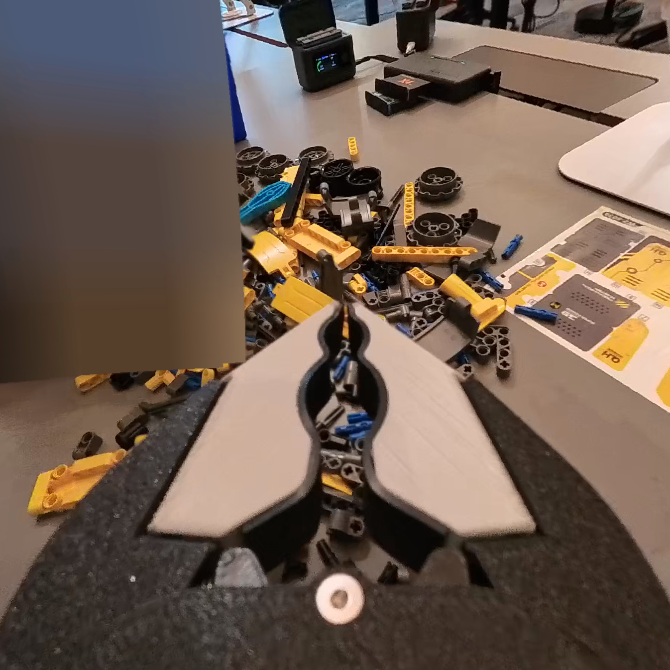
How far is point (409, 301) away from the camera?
0.259 meters

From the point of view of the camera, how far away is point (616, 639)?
4.9 centimetres

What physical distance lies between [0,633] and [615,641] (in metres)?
0.087

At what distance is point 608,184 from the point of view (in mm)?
301

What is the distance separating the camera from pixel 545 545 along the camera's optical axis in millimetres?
60

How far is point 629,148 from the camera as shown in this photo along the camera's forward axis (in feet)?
1.076

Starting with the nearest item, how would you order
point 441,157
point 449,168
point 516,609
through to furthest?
point 516,609
point 449,168
point 441,157

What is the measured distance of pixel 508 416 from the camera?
8.5cm

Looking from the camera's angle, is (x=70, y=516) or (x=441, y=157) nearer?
(x=70, y=516)

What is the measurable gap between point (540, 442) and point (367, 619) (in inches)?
1.93

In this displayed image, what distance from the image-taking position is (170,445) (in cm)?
8.0

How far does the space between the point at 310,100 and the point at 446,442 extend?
57.7cm

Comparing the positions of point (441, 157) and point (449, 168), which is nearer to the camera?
point (449, 168)

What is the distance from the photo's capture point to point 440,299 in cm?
25.0

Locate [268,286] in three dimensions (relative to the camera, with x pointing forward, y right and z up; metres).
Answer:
(0.294, -0.047, 0.035)

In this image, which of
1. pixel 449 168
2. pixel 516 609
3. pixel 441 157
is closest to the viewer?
pixel 516 609

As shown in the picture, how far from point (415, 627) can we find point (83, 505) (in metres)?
0.057

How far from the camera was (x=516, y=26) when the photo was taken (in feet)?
8.143

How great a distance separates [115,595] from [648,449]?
0.688 ft

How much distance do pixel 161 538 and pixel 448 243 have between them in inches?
10.37

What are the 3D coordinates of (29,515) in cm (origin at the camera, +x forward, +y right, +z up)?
(21.4, -15.9, -9.4)

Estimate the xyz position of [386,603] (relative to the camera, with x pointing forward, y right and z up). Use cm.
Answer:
(5.1, 0.7, -3.5)

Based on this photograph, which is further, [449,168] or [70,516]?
[449,168]
